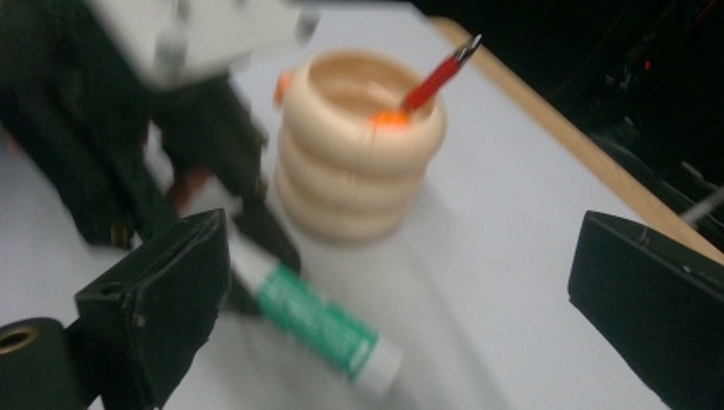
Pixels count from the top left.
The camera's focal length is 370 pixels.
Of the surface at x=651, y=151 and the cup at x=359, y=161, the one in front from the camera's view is the cup at x=359, y=161.
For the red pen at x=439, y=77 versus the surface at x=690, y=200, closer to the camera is the red pen at x=439, y=77.
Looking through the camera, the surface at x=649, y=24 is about 152.9 cm away.
